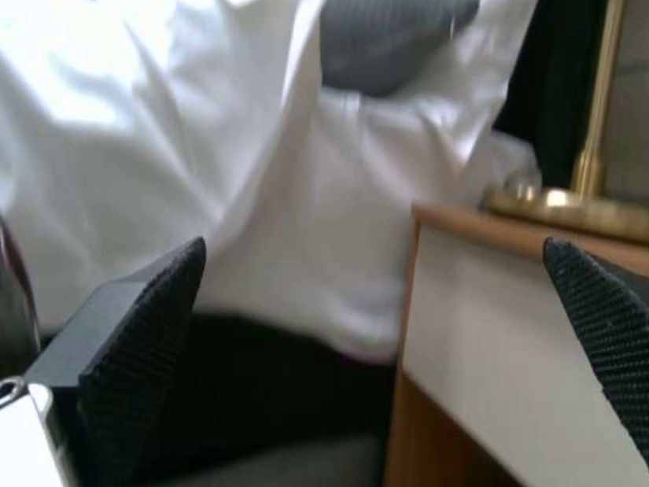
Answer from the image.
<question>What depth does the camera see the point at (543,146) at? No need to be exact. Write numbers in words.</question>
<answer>fifty-five centimetres</answer>
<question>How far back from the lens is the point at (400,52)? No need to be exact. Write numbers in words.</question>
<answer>forty-eight centimetres</answer>
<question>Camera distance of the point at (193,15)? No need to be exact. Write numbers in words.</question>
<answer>thirty-two centimetres</answer>
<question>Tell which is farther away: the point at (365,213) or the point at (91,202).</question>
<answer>the point at (365,213)</answer>
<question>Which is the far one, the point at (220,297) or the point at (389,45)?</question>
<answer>the point at (389,45)</answer>
